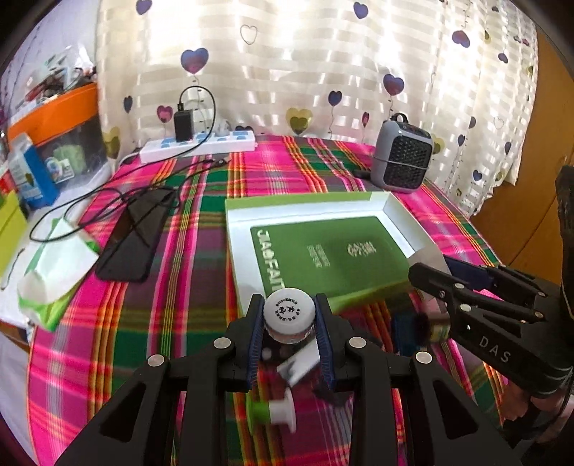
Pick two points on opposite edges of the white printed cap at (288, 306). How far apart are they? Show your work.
Actual span: about 2.6 cm
Edge pixels: (285, 287), (293, 336)
Span in the image = sqrt((293 - 285)^2 + (336 - 287)^2) = 50 px
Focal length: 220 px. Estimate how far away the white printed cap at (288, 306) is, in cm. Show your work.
Depth = focal length * actual span / span in the image = 220 * 2.6 / 50 = 11.4 cm
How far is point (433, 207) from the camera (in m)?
0.37
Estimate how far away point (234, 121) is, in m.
0.47
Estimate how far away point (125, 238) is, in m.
0.22
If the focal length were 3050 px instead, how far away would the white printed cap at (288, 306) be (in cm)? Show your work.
Depth = focal length * actual span / span in the image = 3050 * 2.6 / 50 = 158.6 cm
